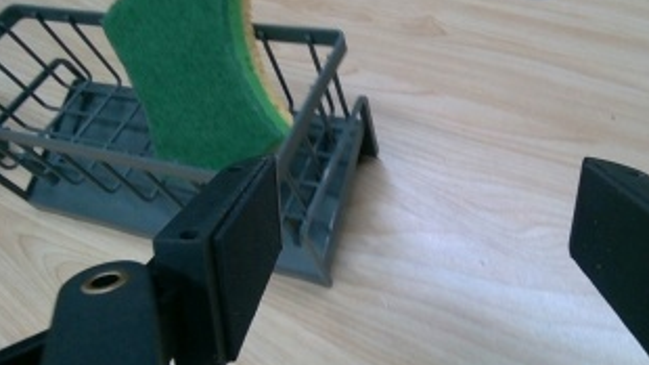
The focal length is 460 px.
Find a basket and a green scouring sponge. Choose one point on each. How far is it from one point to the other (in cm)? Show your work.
Basket: pixel (61, 143), depth ≈ 21.2 cm
Green scouring sponge: pixel (178, 28), depth ≈ 21.3 cm
Gap across the image ≈ 7.7 cm
Depth gap = 21.3 - 21.2 = 0.1 cm
Total distance = sqrt(gap across the image^2 + depth gap^2) = sqrt(7.7^2 + 0.1^2) = 7.7 cm
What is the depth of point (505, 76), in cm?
32.9
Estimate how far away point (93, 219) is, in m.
0.30
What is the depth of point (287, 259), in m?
0.25
